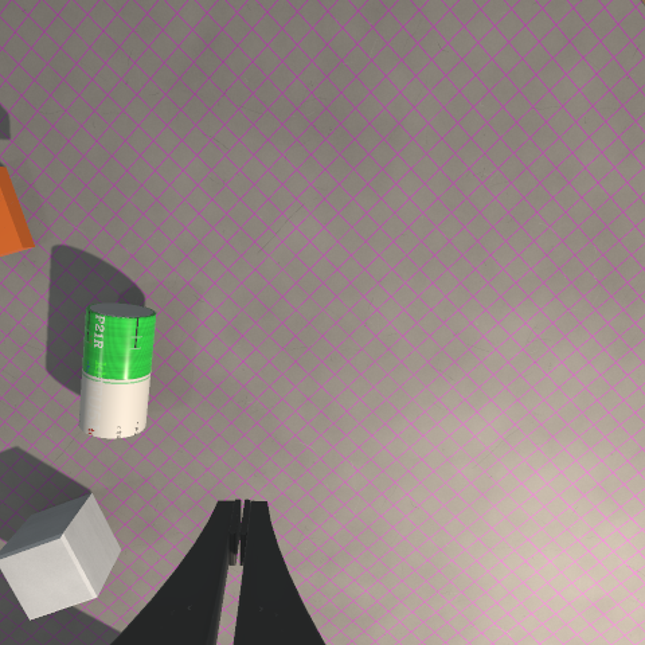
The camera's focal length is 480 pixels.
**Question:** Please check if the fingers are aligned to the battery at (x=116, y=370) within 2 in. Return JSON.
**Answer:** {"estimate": false}

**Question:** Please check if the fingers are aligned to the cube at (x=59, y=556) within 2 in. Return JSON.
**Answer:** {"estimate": false}

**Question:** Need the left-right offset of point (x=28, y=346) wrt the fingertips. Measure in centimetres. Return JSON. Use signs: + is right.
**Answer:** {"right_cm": -12.5}

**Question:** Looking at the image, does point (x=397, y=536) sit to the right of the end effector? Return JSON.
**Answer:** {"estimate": true}

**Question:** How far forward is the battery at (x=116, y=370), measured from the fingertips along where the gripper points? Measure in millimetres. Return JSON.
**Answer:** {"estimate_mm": 90}

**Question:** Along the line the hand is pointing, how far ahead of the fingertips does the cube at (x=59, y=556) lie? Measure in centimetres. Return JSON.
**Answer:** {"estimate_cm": 8.7}

